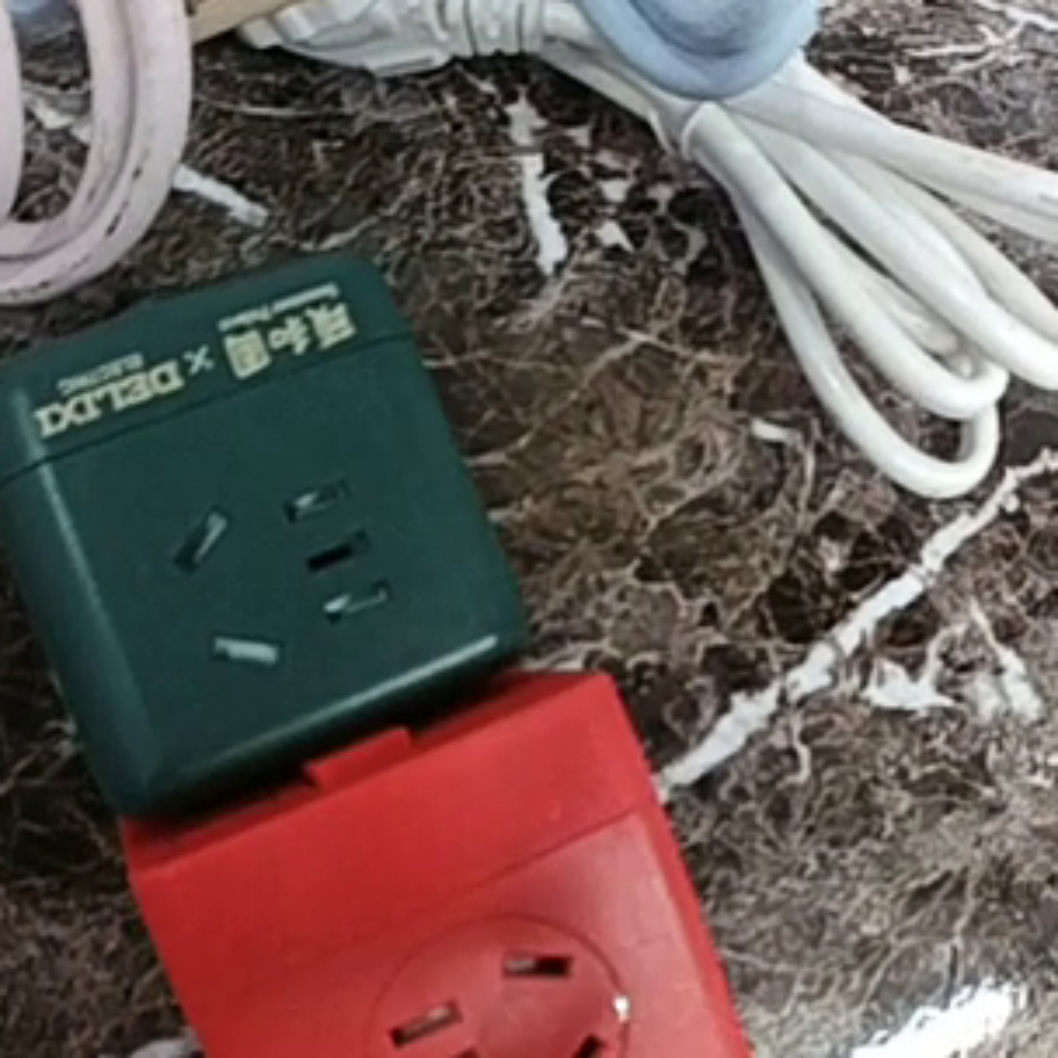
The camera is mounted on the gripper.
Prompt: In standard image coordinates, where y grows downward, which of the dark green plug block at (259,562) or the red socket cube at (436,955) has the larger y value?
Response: The red socket cube

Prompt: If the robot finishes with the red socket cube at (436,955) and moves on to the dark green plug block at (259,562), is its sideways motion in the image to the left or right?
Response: Left

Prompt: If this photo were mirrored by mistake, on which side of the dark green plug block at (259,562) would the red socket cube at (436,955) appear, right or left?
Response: Left

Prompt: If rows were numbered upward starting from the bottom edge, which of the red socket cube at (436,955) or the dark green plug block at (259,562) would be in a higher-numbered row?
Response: The dark green plug block

